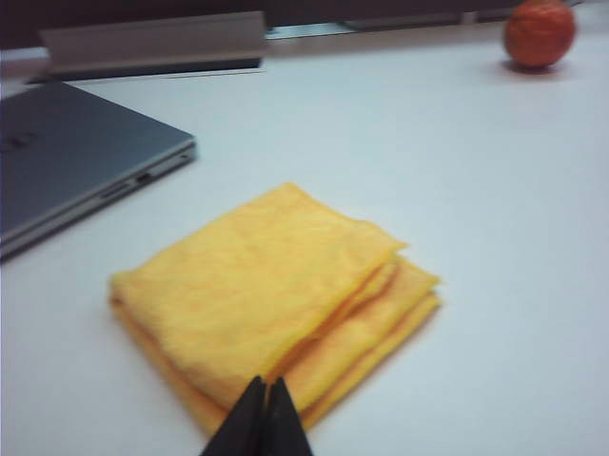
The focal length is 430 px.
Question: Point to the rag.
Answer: (277, 299)

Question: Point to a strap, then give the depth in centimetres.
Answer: I can't answer that: there isn't a strap in the photo.

